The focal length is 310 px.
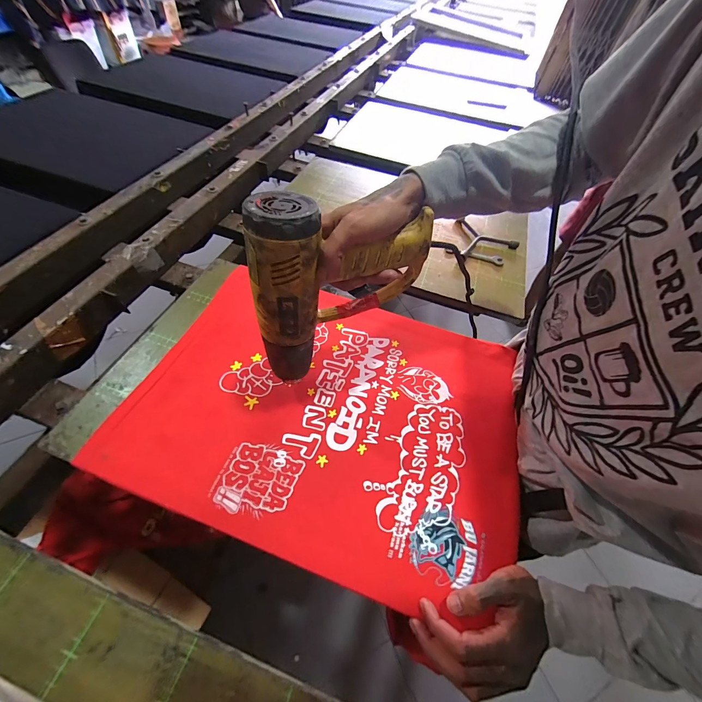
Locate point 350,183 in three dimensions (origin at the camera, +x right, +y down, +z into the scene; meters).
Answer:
(-0.002, -0.423, 0.775)

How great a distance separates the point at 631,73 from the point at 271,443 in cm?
52.2

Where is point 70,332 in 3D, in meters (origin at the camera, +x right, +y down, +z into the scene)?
(-0.428, -0.028, 0.466)

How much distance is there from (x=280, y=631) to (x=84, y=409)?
3.183ft

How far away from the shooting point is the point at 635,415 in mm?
245

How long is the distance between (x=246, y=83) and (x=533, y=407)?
1.567m

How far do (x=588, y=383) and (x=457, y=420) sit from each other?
18.5cm

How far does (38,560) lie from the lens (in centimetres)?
32.5

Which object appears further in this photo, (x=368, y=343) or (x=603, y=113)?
(x=368, y=343)

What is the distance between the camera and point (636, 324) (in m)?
0.236

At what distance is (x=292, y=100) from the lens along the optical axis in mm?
1048

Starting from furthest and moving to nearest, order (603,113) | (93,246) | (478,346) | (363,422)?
(93,246)
(478,346)
(363,422)
(603,113)

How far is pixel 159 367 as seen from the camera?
0.463m

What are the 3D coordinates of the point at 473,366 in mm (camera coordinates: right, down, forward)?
(200, 25, 500)

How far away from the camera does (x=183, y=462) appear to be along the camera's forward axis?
0.392 meters

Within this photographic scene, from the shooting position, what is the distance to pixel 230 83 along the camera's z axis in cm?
120.6

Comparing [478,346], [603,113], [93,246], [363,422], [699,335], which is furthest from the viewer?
[93,246]

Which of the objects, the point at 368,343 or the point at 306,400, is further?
the point at 368,343

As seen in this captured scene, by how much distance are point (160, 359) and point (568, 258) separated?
0.558 m

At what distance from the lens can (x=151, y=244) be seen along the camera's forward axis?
1.817ft

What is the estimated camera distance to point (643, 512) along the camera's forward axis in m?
0.283

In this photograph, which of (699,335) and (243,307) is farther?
(243,307)

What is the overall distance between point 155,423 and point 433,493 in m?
0.382
